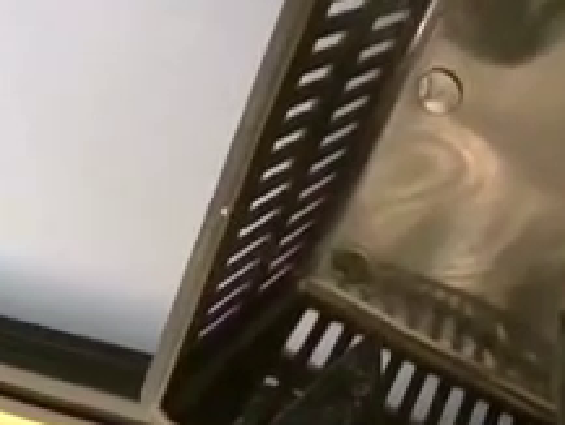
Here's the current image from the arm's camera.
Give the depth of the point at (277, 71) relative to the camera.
It's 0.142 m away.
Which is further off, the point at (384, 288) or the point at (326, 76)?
The point at (384, 288) is further away.
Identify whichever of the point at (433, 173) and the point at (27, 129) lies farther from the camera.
The point at (27, 129) is deeper.
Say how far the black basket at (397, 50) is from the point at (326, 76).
They're about 0.032 m apart.
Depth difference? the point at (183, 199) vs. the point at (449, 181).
That's about 0.033 m.
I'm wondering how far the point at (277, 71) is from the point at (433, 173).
They're about 0.070 m apart.
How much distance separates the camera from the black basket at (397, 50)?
Around 0.184 m.
